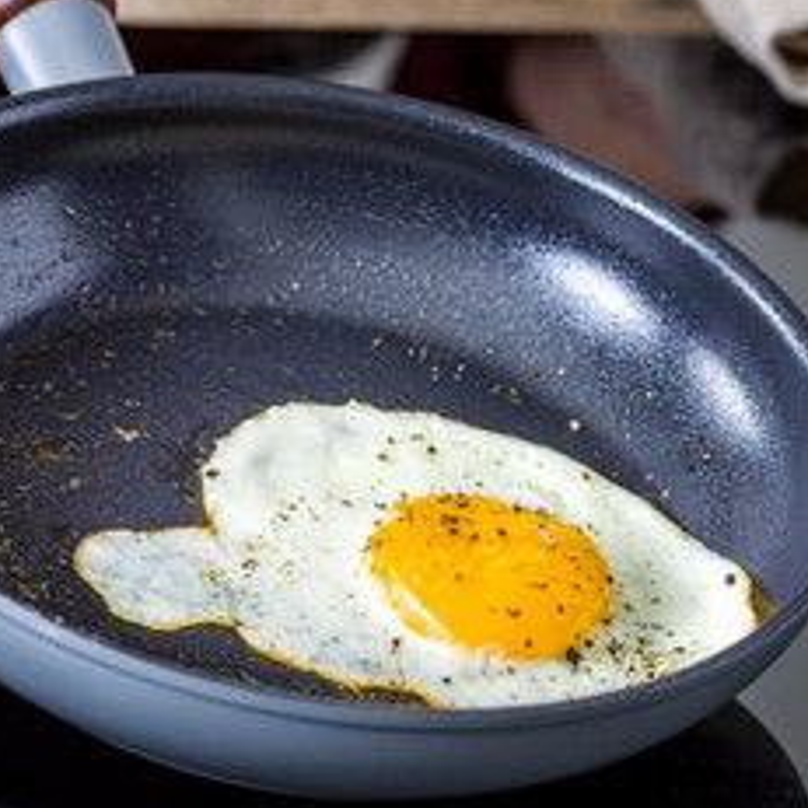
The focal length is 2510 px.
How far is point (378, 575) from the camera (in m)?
0.781
